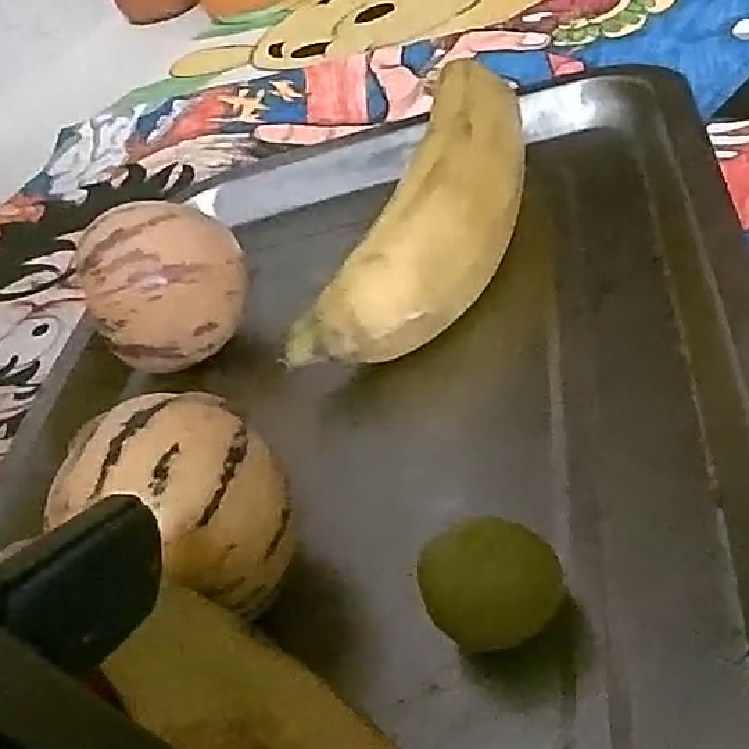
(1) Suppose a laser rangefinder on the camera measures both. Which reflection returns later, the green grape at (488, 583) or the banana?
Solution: the banana
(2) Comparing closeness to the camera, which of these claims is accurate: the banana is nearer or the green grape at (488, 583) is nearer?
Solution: the green grape is nearer
